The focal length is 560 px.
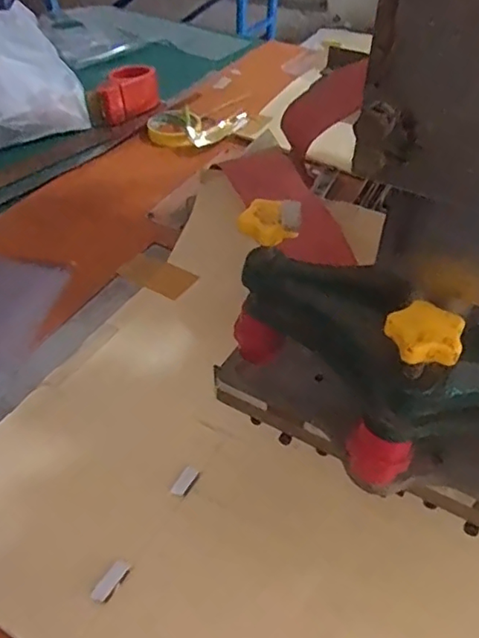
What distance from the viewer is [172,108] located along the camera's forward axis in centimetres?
100.9

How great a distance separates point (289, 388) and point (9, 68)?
78.0cm

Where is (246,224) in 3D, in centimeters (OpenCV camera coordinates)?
(0.4, -5.8, 34.8)

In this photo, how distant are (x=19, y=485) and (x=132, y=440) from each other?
102 millimetres

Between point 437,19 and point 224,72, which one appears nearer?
point 437,19

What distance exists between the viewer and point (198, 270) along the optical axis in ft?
2.269

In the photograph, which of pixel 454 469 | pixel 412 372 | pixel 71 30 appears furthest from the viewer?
pixel 71 30

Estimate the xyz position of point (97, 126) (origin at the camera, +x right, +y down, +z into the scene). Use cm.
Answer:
(-25.5, -34.5, 99.9)

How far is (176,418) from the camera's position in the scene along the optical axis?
1.762ft

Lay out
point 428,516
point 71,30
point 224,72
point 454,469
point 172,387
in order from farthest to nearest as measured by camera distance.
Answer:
point 71,30 > point 224,72 > point 172,387 > point 428,516 > point 454,469

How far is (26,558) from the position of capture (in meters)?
0.438

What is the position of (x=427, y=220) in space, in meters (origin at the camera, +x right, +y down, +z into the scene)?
(0.088, -0.047, 0.268)

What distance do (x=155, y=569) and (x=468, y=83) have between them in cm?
39.1

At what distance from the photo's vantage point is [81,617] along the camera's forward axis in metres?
0.412

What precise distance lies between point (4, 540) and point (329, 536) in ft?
0.854

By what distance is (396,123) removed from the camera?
237mm

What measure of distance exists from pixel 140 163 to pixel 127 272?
0.286 metres

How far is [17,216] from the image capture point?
823 millimetres

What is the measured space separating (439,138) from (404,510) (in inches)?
13.07

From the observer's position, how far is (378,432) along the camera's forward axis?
335mm

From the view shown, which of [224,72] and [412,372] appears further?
[224,72]

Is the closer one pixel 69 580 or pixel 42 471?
pixel 69 580

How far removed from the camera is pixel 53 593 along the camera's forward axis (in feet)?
1.385
